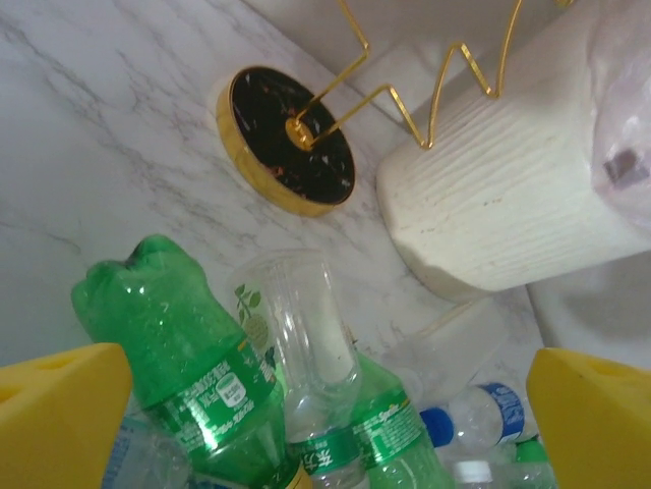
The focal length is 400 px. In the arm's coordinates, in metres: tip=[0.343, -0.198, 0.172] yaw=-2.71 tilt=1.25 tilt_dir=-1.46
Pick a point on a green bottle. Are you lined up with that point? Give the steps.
Green bottle: at (194, 357)
Where the gripper would land if lowered vertically: (145, 423)
Offset right in the image ≈ 0.014 m
Offset up in the image ≈ 0.031 m
Image right, in the arm's axes = (cos(yaw), sin(yaw)) = (cos(-2.71), sin(-2.71)) = (-0.908, -0.418)
Image up, in the arm's axes = (-sin(yaw), cos(yaw)) = (0.418, -0.908)
Move = offset right × image right + offset up × image up = 0.014 × (-0.908, -0.418) + 0.031 × (0.418, -0.908) = (0.000, -0.034) m
Goal = tip + move = (0.343, -0.198) + (0.000, -0.034) = (0.343, -0.232) m
Distance to move = √(0.000² + (-0.034)²) = 0.034 m
Lined up (within 0.02 m)? 0.034 ≥ 0.02, so no
